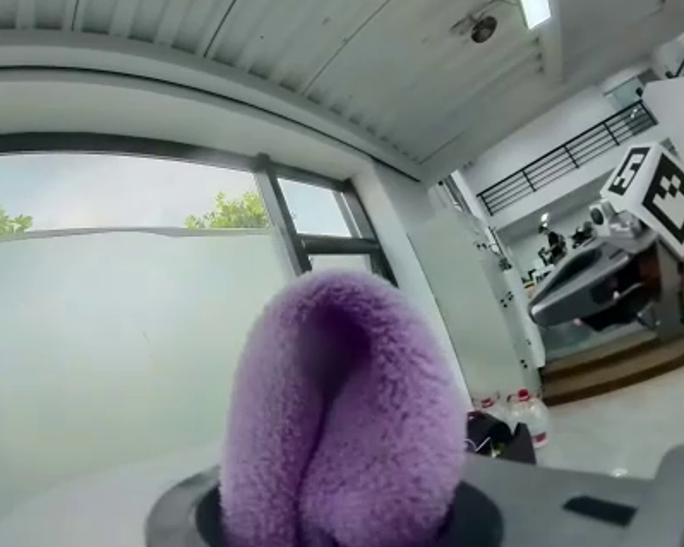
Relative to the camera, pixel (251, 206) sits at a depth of 162cm.
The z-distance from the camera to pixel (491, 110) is 263cm.
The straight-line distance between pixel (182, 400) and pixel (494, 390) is 198cm.
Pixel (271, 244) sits 158cm from the camera.
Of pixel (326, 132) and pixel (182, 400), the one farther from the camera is pixel (326, 132).
